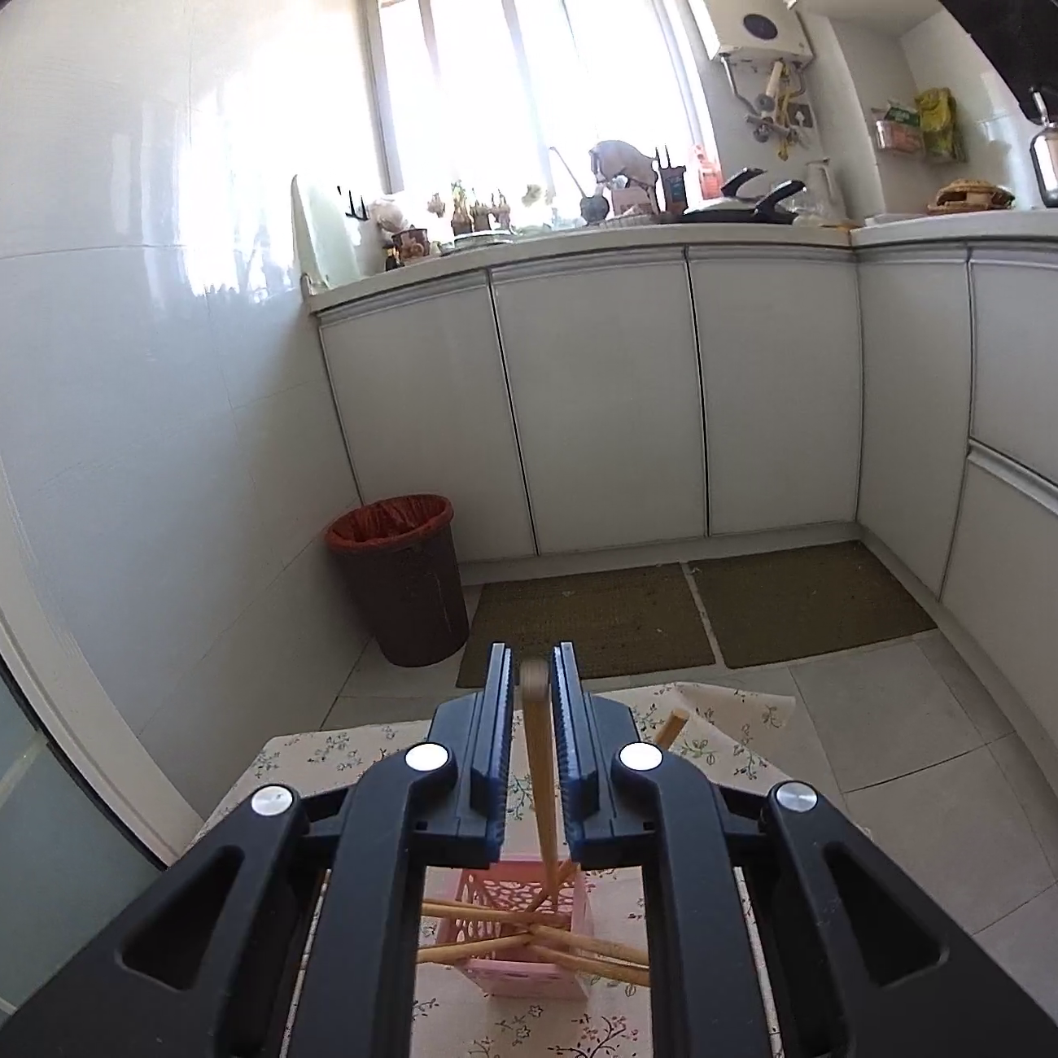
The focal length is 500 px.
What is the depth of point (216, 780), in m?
0.561
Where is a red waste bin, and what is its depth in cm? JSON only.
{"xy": [396, 556], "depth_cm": 88.3}
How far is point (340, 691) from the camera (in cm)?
95.7
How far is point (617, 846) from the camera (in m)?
0.065
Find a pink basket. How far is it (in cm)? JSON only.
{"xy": [509, 887], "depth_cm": 25.7}
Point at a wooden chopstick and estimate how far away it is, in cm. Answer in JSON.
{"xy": [563, 938], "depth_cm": 18.4}
